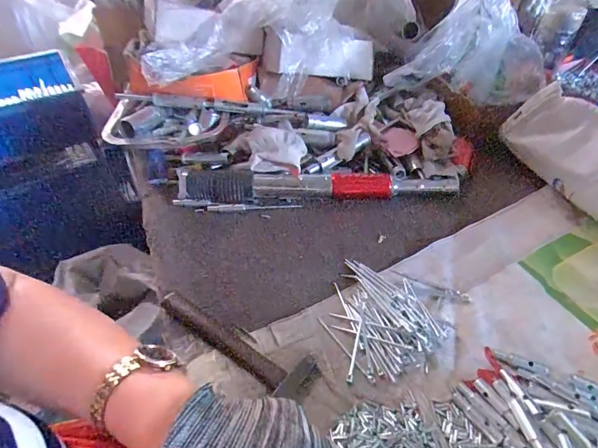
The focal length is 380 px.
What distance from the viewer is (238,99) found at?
587 millimetres

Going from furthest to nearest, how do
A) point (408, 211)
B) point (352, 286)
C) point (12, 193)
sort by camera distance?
1. point (12, 193)
2. point (408, 211)
3. point (352, 286)

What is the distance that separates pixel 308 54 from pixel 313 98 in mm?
65

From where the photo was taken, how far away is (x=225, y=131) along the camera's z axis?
562mm

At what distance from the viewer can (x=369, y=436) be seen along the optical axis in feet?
1.026

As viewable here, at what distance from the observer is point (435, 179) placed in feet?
1.774

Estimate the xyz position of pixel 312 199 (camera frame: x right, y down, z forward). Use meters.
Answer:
(0.019, -0.034, 0.532)

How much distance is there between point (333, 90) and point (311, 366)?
428mm

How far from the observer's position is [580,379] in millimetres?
354

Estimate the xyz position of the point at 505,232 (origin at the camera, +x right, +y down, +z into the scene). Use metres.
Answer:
(0.274, 0.012, 0.486)

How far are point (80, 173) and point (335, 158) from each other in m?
0.537

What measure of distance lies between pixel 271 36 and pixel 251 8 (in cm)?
6.2

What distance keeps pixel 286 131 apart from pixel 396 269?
24.5 centimetres

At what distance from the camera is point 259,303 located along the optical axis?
42.7 centimetres

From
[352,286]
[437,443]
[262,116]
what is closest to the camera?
[437,443]

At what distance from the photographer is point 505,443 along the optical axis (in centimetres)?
31.5

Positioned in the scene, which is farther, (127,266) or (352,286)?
(127,266)

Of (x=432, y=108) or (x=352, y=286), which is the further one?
(x=432, y=108)

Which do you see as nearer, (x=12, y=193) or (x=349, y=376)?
(x=349, y=376)

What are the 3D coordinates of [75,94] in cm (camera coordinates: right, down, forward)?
(-42.1, -24.6, 75.7)

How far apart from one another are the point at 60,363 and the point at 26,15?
47.34 inches

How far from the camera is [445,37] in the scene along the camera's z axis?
517mm

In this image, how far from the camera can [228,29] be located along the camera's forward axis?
0.525 metres
